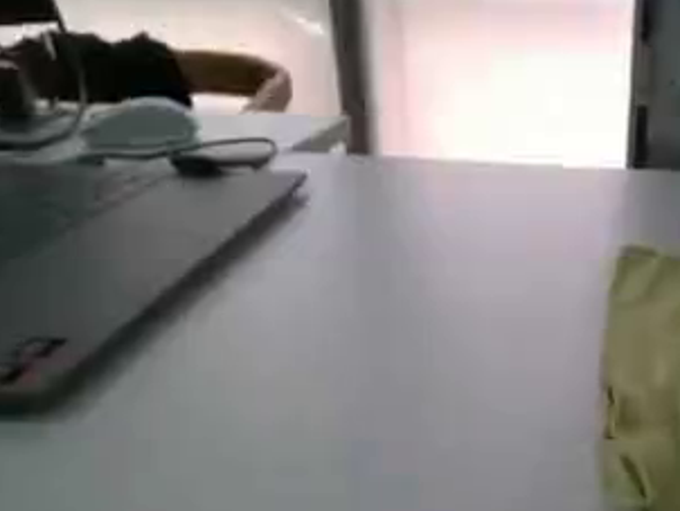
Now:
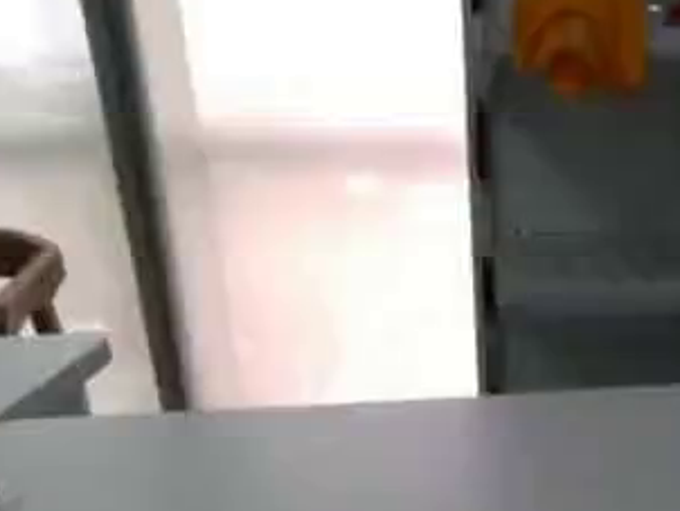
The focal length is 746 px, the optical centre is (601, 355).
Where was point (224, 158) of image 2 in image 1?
[416, 0]
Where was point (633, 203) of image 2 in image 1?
out of view
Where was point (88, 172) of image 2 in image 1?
[308, 10]
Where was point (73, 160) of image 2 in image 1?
[295, 1]
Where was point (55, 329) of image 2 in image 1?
hidden
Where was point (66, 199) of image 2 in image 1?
[290, 32]
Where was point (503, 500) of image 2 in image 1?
[636, 220]
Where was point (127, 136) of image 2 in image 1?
out of view
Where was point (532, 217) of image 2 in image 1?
out of view
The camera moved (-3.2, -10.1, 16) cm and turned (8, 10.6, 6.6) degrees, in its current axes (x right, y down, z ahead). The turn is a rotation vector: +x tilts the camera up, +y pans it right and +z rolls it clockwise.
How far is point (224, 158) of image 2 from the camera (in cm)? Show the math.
In image 1: (416, 0)
Lens distortion: small
Corrected for the turn = (416, 0) rotated by (-8, -10.6, -6.6) degrees = (240, 132)
Shift in y = 132 - 158 = -26 px
Pixels from centre = 132 - 355 = -223 px
Depth = (focal length * move down - pixels from centre * move ahead) / shift = (746 * (-10.1) - (-223) * 16) / (-26) = (-7534.6 - (-3568)) / (-26) = -3966.6 / (-26) = 152.6 cm
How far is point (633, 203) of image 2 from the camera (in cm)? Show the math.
In image 1: out of view, so can't triangulate
Estimated depth ≈ 144.1 cm
